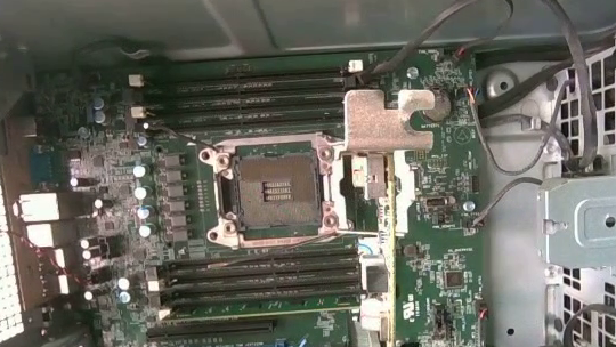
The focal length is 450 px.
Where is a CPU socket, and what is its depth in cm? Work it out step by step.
Location: (277, 187)
Edge pixels: (215, 195), (338, 186)
Span in the image = sqrt((338 - 215)^2 + (195 - 186)^2) = 123 px
Real span: about 8.5 cm
Depth = focal length * real span / span in the image = 450 * 8.5 / 123 = 31.1 cm
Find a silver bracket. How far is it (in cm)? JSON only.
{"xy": [599, 219], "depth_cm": 24.2}
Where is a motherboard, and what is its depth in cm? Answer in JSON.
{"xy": [227, 235], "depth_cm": 31.2}
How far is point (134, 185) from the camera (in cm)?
31.1
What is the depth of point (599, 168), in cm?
26.3
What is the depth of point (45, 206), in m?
0.283
